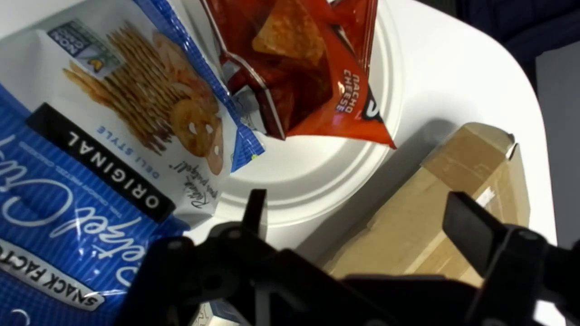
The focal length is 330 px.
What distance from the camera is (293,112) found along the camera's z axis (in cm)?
20.2

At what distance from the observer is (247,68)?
210 mm

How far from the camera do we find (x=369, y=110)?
20.7 centimetres

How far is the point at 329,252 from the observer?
0.279 m

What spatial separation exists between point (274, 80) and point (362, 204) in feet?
0.462

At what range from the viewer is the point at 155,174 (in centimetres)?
14.9

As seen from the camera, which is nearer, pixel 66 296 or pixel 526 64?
pixel 66 296

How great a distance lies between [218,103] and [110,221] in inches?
3.84

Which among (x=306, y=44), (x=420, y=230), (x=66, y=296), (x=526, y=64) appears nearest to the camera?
(x=66, y=296)

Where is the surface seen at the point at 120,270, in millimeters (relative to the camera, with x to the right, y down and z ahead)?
(-74, 46, 144)

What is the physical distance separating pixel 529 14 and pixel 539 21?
0.043 meters

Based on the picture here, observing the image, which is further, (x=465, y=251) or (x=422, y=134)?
(x=422, y=134)

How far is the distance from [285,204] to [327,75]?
104 mm

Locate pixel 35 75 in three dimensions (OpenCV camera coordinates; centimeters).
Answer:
(-9.9, -3.4, 12.9)

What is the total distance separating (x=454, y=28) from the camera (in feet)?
1.033

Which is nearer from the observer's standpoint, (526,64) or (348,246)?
(348,246)

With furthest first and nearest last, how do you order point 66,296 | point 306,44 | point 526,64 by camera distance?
point 526,64 > point 306,44 > point 66,296

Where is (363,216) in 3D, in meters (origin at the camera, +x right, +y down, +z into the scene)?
(0.063, 0.046, 0.293)

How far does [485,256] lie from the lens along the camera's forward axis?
12.7cm

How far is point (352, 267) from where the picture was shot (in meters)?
0.221

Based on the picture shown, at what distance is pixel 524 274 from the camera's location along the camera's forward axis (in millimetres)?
88

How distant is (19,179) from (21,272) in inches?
1.35

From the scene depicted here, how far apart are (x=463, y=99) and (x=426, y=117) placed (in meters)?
0.050
